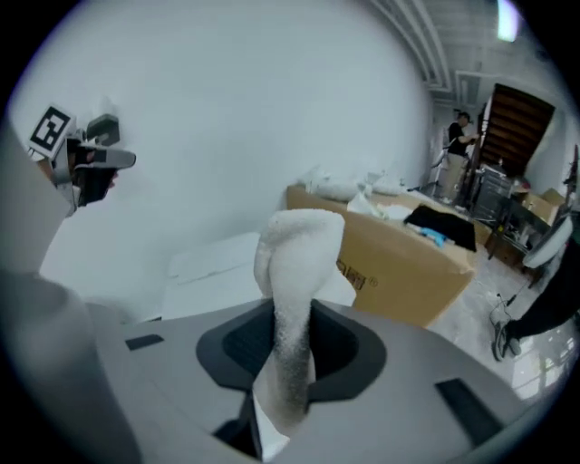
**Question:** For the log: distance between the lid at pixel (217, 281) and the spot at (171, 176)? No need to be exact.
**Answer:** 18 in

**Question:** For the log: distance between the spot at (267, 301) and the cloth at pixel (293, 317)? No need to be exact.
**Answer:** 1 in

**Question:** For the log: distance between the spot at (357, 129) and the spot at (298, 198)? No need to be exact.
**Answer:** 30 in

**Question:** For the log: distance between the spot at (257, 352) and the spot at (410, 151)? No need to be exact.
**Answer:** 102 in

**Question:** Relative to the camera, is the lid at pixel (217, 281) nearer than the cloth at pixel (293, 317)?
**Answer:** No

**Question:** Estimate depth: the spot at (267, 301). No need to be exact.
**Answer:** 4 in

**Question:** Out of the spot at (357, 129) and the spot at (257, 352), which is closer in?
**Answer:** The spot at (257, 352)

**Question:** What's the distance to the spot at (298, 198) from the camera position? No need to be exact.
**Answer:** 26 in

